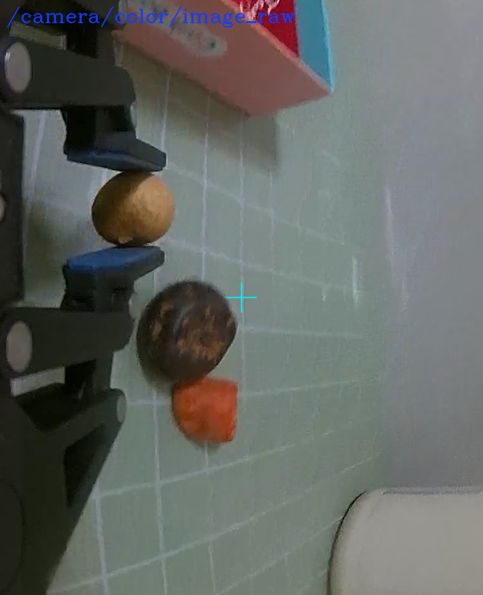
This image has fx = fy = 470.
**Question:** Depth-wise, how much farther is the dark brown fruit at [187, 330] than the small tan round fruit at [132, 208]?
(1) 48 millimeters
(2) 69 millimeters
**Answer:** (2)

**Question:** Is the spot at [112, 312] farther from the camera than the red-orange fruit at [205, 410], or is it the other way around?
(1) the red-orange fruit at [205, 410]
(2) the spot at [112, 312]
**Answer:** (1)

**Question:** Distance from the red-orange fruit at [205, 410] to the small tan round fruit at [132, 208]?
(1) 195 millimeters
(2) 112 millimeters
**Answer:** (2)

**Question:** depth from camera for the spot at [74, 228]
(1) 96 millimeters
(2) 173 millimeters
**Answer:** (2)

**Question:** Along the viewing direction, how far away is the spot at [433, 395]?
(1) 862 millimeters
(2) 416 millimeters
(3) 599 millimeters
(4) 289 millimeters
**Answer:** (2)

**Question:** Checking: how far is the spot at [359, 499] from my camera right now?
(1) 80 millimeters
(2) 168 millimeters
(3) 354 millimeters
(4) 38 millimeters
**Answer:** (3)

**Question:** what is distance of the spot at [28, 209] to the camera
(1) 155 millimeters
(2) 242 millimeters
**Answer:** (1)

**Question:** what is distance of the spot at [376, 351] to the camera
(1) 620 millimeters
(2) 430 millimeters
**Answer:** (2)

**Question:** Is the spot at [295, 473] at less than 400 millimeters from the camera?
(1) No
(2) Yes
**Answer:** (2)

